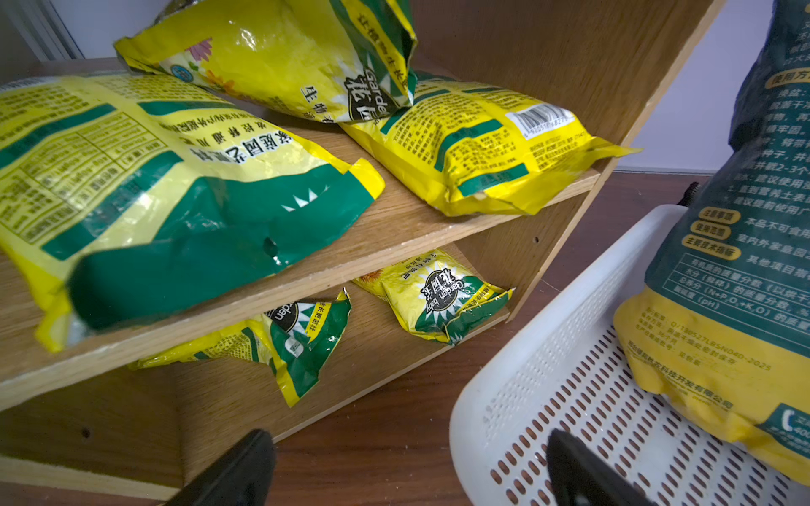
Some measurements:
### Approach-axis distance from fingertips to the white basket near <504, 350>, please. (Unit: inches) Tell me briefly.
Close to 2.9 in.

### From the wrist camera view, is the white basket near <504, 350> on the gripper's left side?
No.

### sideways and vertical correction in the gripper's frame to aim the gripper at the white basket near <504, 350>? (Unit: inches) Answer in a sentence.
Go 2.4 in right and 1.3 in down.

